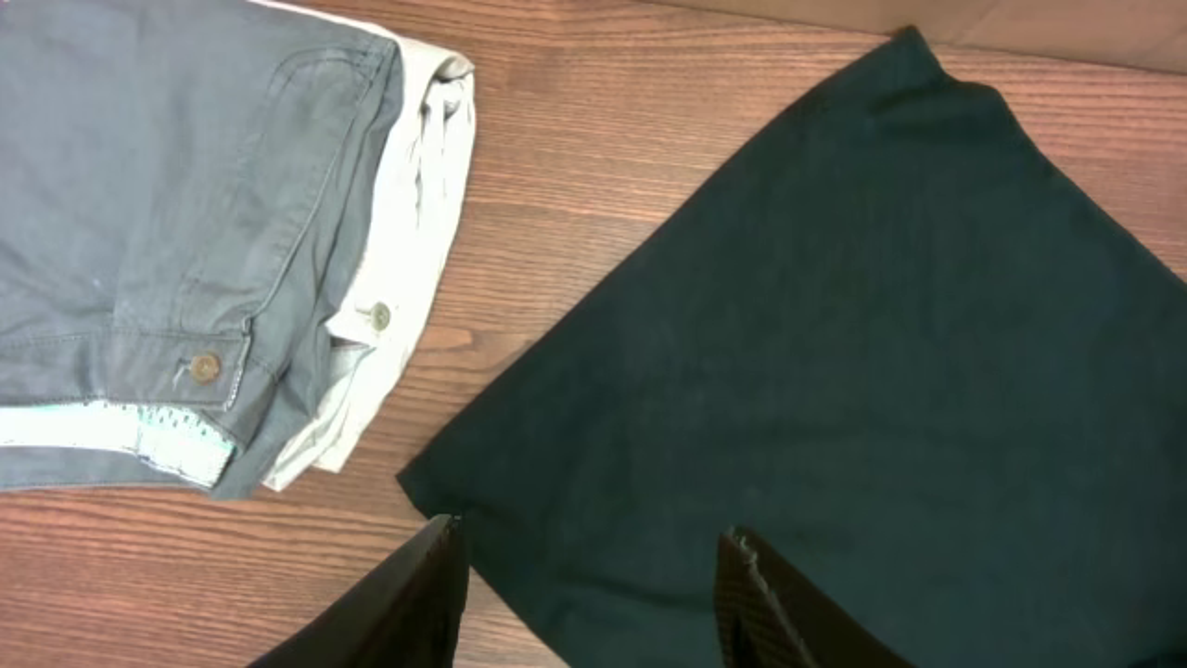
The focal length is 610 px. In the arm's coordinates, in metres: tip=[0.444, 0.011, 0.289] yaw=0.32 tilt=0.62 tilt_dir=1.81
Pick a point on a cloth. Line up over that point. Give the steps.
Cloth: at (279, 110)
Going straight down, the gripper lands at: (565, 463)
Gap right in the image ≈ -0.151 m
Gap up in the image ≈ 0.180 m
Image right, in the arm's axes = (cos(yaw), sin(yaw)) = (cos(0.32), sin(0.32)) = (0.949, 0.315)
Image up, in the arm's axes = (-sin(yaw), cos(yaw)) = (-0.315, 0.949)
Move = gap right * image right + gap up * image up = -0.151 * (0.949, 0.315) + 0.180 * (-0.315, 0.949) = (-0.200, 0.123) m
Target = tip + move = (0.444, 0.011) + (-0.200, 0.123) = (0.244, 0.134) m
Distance to move = sqrt((-0.200)^2 + 0.123^2) = 0.235 m
Lined up already (within 0.02 m)? 0.235 >= 0.02, so no
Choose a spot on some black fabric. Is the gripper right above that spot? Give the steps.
Black fabric: at (867, 370)
Going straight down, the gripper lands at: (565, 463)
Gap right in the image ≈ 0.201 m
Gap up in the image ≈ 0.063 m
Image right, in the arm's axes = (cos(yaw), sin(yaw)) = (cos(0.32), sin(0.32)) = (0.949, 0.315)
Image up, in the arm's axes = (-sin(yaw), cos(yaw)) = (-0.315, 0.949)
Move = gap right * image right + gap up * image up = 0.201 * (0.949, 0.315) + 0.063 * (-0.315, 0.949) = (0.171, 0.123) m
Target = tip + move = (0.444, 0.011) + (0.171, 0.123) = (0.615, 0.134) m
Distance to move = sqrt(0.171^2 + 0.123^2) = 0.211 m
Lined up (within 0.02 m)? 0.211 >= 0.02, so no
